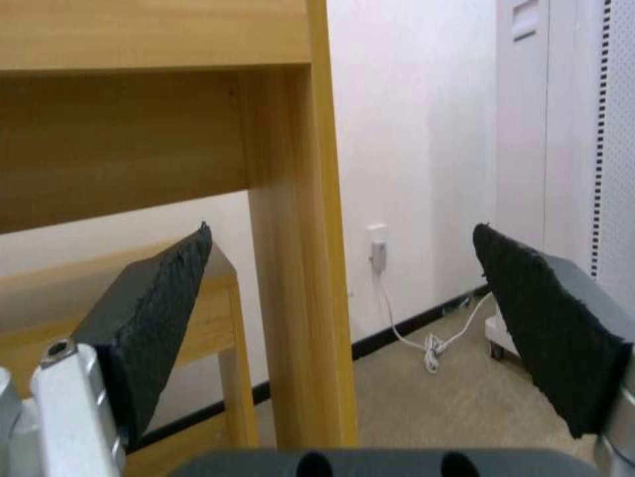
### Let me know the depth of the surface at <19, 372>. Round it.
Around 14 inches

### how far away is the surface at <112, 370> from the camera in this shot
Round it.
Around 3 inches

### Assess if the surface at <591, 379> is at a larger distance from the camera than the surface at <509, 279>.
No

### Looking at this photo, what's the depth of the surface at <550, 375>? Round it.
Around 3 inches

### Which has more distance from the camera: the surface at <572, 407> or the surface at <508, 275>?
The surface at <508, 275>

